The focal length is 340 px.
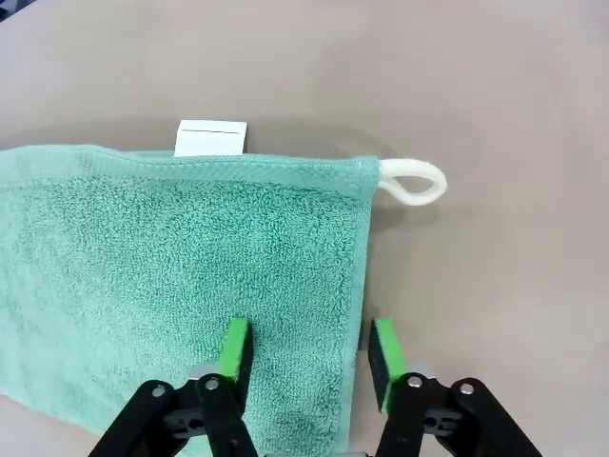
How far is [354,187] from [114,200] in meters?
0.105

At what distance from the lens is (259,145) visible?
0.460 ft

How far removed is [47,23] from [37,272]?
0.480 feet

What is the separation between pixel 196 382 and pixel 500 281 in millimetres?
138

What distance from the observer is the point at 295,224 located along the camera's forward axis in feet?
0.438

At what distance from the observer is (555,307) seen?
14.7 cm

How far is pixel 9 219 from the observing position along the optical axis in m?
0.144

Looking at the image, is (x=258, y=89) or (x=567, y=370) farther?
(x=567, y=370)

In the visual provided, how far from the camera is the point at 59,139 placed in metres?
0.144

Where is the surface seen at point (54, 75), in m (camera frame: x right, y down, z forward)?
(-0.137, -0.088, 0.137)

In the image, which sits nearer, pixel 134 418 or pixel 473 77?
pixel 134 418

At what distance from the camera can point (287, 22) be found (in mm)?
128

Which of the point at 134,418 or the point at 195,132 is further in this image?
the point at 195,132

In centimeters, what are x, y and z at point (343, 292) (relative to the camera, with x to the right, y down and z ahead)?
(1.5, 2.3, 13.8)

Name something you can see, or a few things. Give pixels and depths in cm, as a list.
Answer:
- white tag (211,138): 13.9 cm

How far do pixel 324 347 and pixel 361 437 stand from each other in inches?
2.95

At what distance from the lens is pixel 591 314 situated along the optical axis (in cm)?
14.6

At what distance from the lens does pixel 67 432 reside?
7.71 inches
